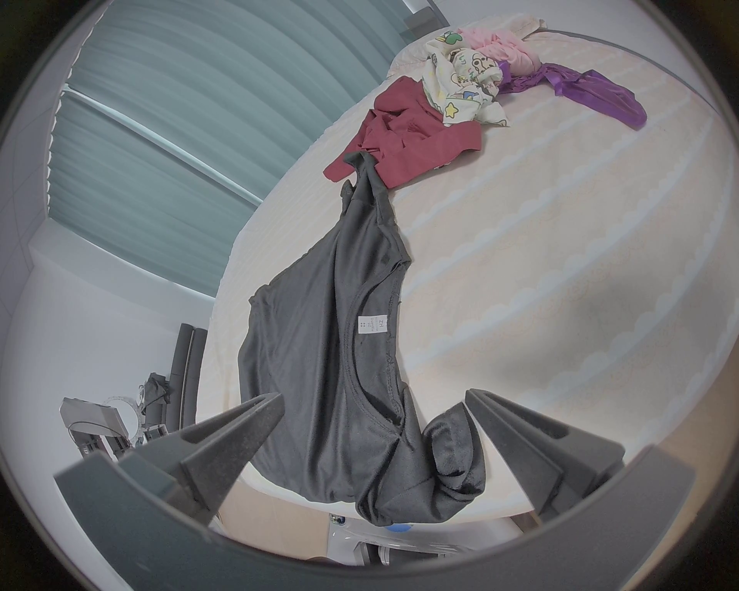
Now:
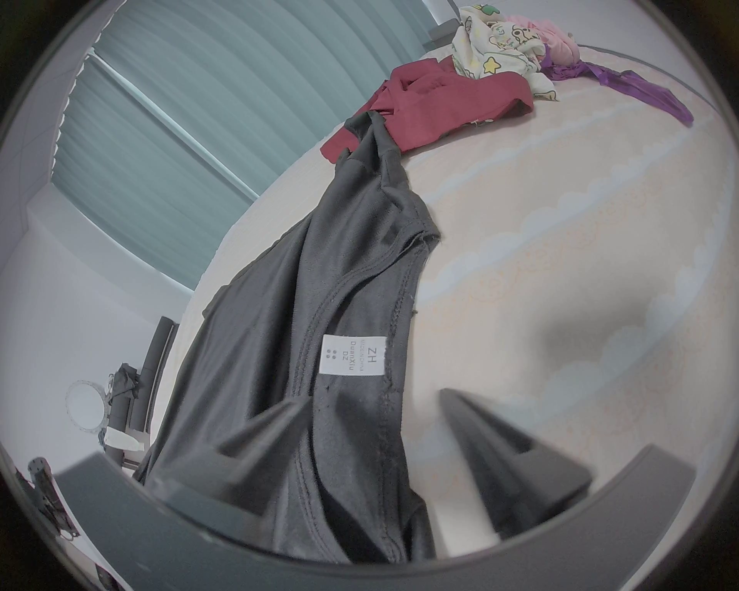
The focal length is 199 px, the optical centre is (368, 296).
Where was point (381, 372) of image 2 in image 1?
[386, 330]
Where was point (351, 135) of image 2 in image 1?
[348, 165]
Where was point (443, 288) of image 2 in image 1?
[412, 289]
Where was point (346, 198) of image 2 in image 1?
[355, 231]
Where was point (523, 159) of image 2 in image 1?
[464, 201]
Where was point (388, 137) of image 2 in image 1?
[379, 179]
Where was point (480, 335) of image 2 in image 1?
[428, 310]
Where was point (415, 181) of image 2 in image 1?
[398, 216]
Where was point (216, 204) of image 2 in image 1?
[221, 211]
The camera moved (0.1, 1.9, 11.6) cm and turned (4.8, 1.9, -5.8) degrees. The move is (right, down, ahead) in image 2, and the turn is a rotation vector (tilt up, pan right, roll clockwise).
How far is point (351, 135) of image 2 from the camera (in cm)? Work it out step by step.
Same point in image 1: (348, 165)
Lens distortion: too large to triangulate
Estimated depth: about 30.4 cm
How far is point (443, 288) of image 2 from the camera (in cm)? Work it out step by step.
Same point in image 1: (412, 289)
Lens distortion: small
With the camera's turn undone = (412, 289) rotated by (-4.8, -1.9, 5.8) degrees = (405, 310)
Disparity in x = 405 - 443 = -38 px
Pixels from centre = 405 - 368 = 37 px
Depth = (focal length * move right - pixels from centre * move ahead) / disparity = (199 * 0.1 - 37 * 11.6) / (-38) = (19.9 - 429.2) / (-38) = -409.3 / (-38) = 10.8 cm
